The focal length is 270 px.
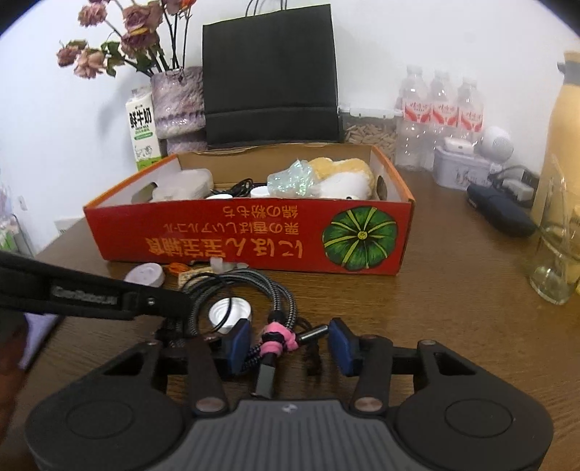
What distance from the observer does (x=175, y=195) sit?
0.349 m

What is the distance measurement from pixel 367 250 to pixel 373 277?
0.093ft

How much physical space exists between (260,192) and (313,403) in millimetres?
329

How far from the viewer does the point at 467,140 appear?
418mm

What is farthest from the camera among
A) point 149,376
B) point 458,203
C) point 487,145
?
point 487,145

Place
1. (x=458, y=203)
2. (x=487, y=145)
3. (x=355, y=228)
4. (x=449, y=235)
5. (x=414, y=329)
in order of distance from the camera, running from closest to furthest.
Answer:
(x=414, y=329), (x=355, y=228), (x=449, y=235), (x=458, y=203), (x=487, y=145)

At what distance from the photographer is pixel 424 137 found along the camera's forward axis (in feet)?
1.455

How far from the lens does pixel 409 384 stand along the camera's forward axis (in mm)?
138

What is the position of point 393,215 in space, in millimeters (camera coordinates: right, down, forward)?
(76, -34, 188)

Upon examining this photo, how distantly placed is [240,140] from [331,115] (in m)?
0.178

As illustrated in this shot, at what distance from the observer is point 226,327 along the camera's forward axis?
0.178 m

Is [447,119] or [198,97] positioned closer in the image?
[447,119]

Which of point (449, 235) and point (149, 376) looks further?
point (449, 235)

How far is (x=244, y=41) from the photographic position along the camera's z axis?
1.181 feet

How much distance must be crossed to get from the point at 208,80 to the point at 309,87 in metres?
0.196

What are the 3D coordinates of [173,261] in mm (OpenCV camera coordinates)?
(-115, 0, 249)

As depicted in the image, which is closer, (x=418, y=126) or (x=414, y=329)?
(x=414, y=329)

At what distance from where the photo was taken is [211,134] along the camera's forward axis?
47.5cm

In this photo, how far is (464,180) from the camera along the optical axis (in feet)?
1.307

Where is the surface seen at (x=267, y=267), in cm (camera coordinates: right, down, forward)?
(-2.0, 0.6, 23.7)

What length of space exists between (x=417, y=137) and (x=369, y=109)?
12.8 cm

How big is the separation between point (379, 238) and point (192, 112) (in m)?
0.468

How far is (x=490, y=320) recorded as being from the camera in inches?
6.67
